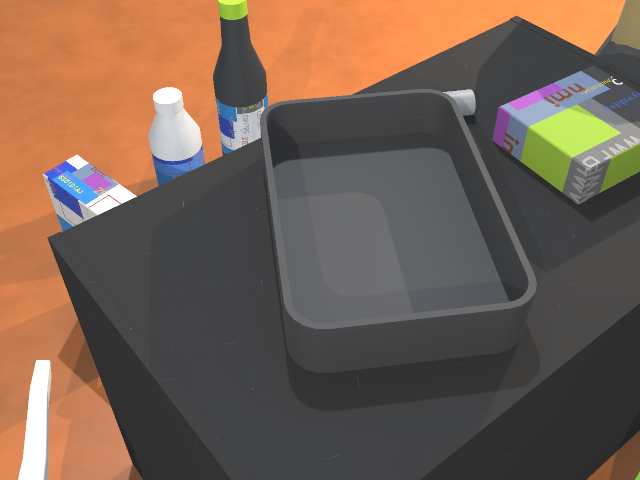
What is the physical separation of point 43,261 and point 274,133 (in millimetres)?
440

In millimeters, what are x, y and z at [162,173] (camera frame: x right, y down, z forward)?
(-173, -73, 826)

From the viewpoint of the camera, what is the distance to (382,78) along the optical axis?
1.086m

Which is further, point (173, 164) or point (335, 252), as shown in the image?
point (173, 164)

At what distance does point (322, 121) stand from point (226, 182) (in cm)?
7.7

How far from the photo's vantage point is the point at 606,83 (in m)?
0.524

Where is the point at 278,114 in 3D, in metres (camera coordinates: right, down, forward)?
(-0.028, -0.083, 0.500)

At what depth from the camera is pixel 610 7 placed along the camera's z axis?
48.22 inches

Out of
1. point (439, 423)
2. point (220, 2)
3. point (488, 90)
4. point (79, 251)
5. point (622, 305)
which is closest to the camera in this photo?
point (439, 423)

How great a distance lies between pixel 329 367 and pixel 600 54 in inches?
26.07

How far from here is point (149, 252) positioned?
0.454m

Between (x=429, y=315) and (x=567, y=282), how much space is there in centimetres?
11.0

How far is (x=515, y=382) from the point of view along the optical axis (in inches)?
15.23

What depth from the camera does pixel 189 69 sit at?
110.7 centimetres

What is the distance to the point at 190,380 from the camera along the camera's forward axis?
38.9 centimetres

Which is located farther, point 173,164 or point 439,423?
point 173,164

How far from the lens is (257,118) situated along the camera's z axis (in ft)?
2.827
